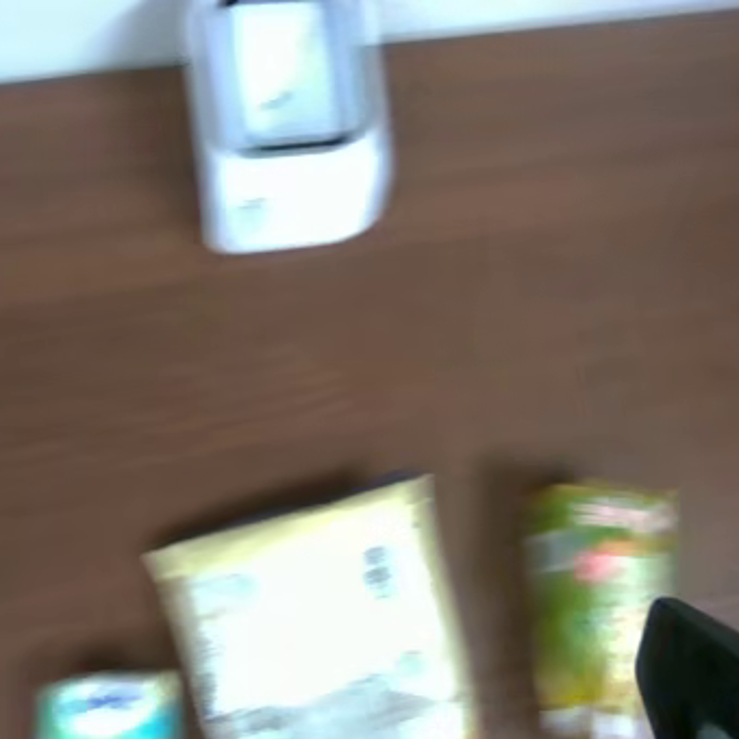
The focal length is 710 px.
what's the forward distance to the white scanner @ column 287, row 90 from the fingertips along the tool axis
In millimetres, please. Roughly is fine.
327 millimetres
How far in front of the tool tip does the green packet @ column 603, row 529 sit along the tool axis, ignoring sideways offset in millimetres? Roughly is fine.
213 millimetres
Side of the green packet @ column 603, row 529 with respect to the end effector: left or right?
right
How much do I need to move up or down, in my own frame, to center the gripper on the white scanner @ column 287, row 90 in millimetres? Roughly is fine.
53 millimetres up
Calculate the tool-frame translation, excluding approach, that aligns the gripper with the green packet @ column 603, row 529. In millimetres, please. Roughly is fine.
151 millimetres right and 141 millimetres down
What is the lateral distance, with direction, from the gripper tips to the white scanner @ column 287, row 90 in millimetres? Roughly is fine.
6 millimetres left
